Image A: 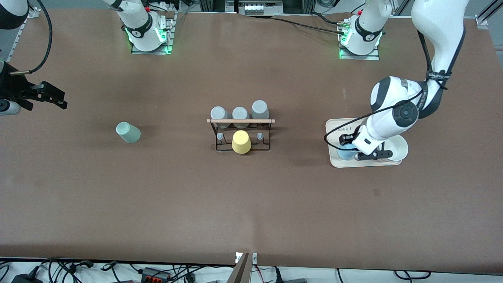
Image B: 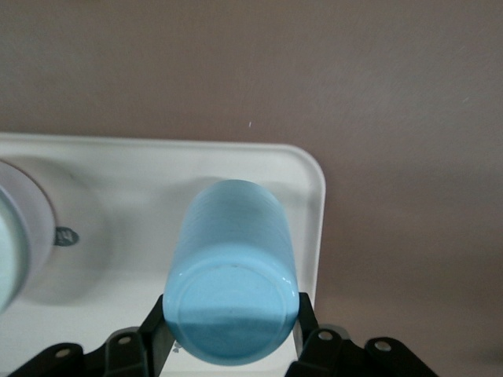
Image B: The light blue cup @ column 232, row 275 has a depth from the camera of 0.124 metres.
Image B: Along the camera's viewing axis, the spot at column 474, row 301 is 0.269 metres out.
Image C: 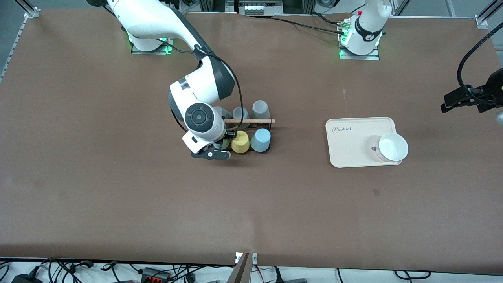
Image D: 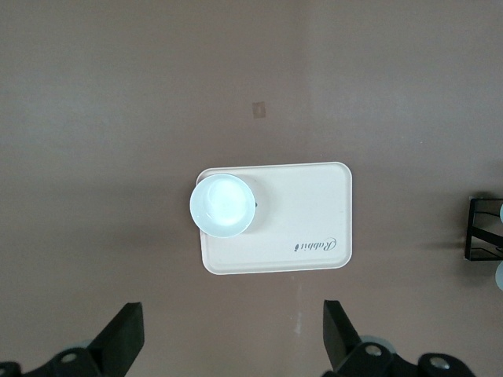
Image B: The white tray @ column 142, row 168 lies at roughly 0.227 metres from the camera.
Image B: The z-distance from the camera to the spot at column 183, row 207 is 0.235 metres.
